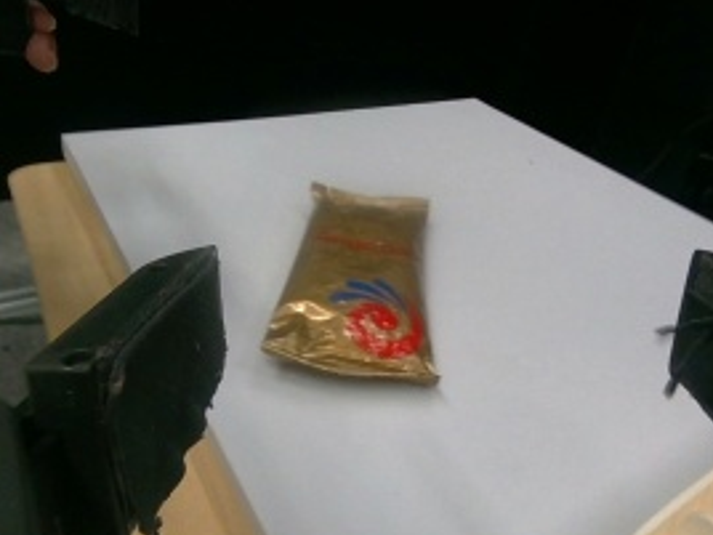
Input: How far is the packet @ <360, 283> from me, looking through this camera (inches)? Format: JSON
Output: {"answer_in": 13.7}
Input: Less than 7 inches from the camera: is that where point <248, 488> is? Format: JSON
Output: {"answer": false}
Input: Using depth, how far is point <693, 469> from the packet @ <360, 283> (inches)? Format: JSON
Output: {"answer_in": 8.1}
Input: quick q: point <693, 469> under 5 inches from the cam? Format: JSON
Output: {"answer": false}
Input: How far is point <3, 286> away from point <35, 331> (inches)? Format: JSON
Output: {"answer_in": 7.3}
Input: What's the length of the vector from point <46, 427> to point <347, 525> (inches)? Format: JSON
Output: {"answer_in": 8.3}
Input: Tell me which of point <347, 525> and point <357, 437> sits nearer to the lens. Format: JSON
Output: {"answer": "point <347, 525>"}
